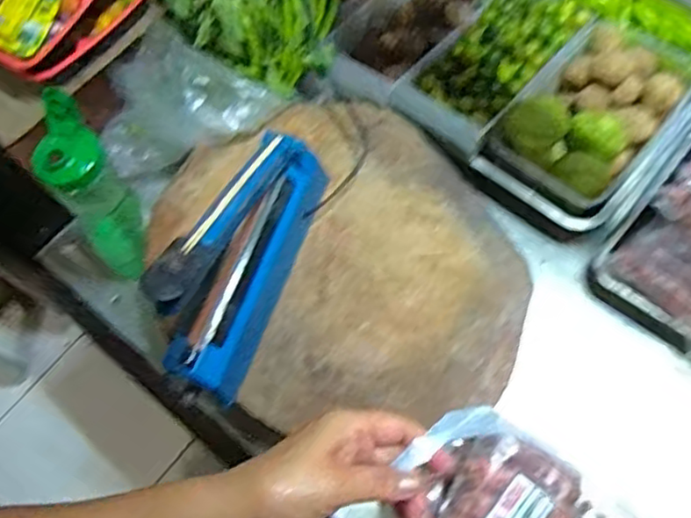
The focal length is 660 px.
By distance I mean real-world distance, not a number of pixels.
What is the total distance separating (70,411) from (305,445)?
1.406 meters

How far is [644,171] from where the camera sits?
827 mm

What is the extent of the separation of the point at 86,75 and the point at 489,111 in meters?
0.517

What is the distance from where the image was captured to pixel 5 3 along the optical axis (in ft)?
2.596

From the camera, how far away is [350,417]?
403 millimetres

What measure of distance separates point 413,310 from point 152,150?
1.387 ft

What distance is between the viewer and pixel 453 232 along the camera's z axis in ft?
2.494

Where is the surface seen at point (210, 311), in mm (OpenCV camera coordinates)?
(-136, 52, 657)

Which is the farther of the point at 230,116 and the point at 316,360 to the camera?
the point at 230,116

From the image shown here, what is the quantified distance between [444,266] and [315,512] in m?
0.417

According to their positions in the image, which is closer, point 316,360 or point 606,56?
point 316,360

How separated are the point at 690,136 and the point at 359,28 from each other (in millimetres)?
440

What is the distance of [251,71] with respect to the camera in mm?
807

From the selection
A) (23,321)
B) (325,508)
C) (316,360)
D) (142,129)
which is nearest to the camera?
(325,508)

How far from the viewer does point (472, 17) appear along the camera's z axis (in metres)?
0.887

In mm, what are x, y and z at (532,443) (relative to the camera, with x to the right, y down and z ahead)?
(153, 152, 552)

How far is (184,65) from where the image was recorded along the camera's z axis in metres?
0.793

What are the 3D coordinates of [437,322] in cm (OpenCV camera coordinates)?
(10.0, 7.0, 72.8)

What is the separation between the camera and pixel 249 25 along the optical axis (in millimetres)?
778

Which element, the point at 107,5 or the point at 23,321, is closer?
the point at 107,5

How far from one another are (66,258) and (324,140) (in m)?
0.383

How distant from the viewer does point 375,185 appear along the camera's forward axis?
0.788 m

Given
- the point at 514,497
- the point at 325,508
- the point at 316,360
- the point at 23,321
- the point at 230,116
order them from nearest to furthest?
the point at 325,508 < the point at 514,497 < the point at 316,360 < the point at 230,116 < the point at 23,321
